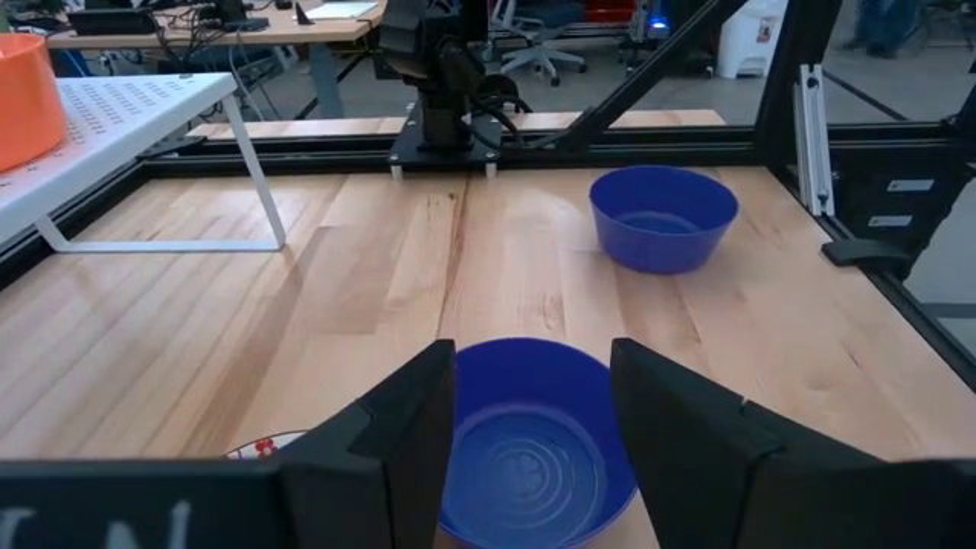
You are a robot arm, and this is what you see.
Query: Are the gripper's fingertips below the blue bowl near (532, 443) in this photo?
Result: No.
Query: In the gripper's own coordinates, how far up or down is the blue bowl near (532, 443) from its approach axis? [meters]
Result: It's 0.128 meters down in the gripper's frame.
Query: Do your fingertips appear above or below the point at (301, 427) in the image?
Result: The fingertips appear above the point at (301, 427) in the image.
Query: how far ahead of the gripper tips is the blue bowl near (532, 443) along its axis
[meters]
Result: It's 0.136 meters.
